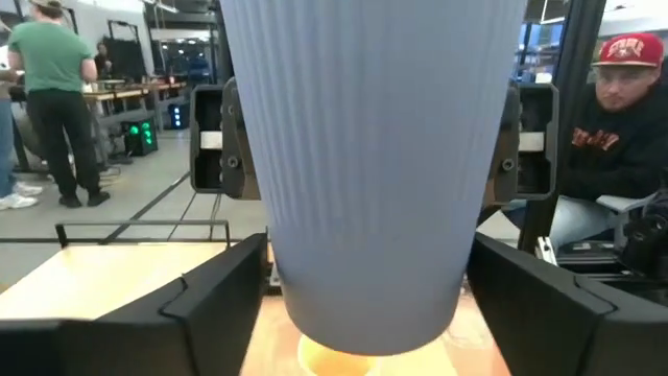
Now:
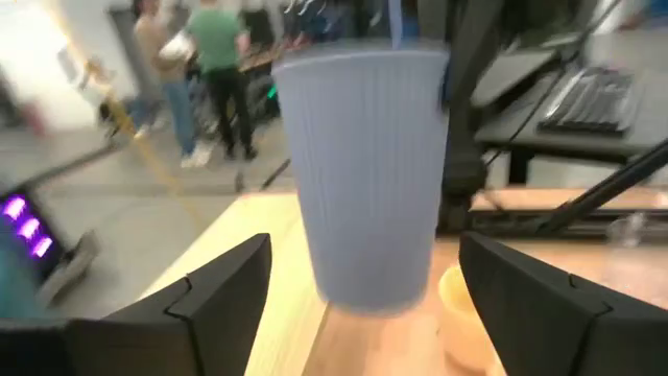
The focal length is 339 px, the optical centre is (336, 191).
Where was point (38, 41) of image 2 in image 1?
out of view
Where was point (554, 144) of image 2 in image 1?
hidden
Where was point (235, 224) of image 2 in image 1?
[43, 293]
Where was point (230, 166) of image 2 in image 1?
[64, 211]
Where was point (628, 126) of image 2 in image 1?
hidden
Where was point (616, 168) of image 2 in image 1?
hidden
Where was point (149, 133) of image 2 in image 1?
out of view
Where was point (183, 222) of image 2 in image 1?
out of view
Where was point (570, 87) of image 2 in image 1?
hidden
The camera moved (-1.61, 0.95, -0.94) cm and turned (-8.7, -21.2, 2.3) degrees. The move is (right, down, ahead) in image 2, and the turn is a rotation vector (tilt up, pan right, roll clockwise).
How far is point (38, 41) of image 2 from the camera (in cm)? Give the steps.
Match in image 1: out of view, so can't triangulate
Estimated depth ≈ 408.8 cm
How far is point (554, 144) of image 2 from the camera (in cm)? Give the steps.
Match in image 1: hidden, so can't triangulate
Estimated depth ≈ 69.3 cm
